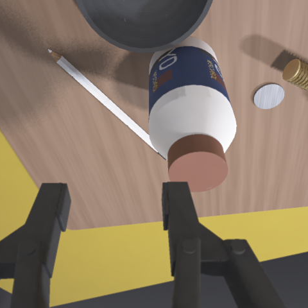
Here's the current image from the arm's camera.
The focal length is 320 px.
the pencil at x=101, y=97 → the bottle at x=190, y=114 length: 0.10 m.
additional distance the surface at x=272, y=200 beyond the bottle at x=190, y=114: 0.18 m.
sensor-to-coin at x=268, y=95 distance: 0.25 m.
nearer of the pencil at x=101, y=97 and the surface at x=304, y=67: The surface at x=304, y=67.
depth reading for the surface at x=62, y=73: 0.24 m.
